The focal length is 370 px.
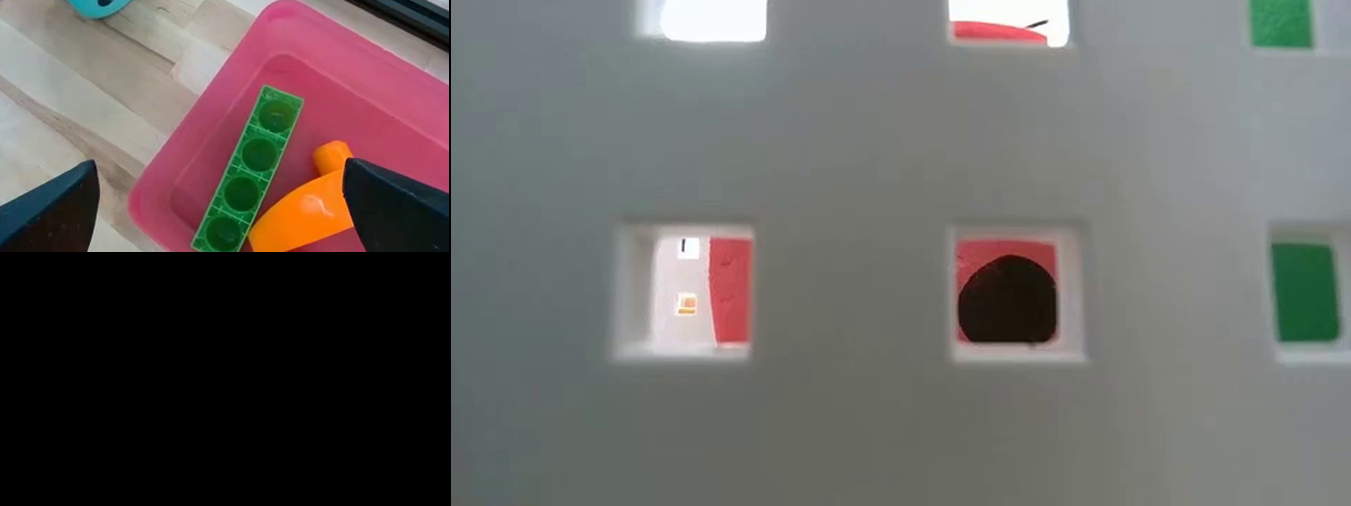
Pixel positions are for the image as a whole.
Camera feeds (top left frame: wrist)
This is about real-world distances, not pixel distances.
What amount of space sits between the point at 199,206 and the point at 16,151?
17.5 centimetres

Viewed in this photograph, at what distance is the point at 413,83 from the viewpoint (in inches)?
11.15

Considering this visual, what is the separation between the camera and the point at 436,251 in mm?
76

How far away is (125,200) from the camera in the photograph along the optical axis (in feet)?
0.99

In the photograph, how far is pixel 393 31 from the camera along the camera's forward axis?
1.025 ft

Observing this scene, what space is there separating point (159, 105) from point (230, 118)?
0.06 m

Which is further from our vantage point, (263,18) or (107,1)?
(107,1)

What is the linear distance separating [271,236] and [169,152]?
10.8 centimetres

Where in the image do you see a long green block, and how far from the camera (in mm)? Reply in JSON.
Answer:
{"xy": [248, 177], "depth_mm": 259}

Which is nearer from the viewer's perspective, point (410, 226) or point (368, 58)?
point (410, 226)

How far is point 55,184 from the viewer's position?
0.276 feet

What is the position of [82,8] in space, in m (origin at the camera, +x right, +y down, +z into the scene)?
(-0.123, -0.102, 0.304)

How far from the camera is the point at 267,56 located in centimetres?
31.7

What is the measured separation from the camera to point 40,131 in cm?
31.9

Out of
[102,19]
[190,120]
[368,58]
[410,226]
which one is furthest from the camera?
[102,19]

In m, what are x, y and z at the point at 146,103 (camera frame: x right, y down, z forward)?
(-0.069, -0.020, 0.317)

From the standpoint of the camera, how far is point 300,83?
0.31m

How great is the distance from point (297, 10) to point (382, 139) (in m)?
0.12
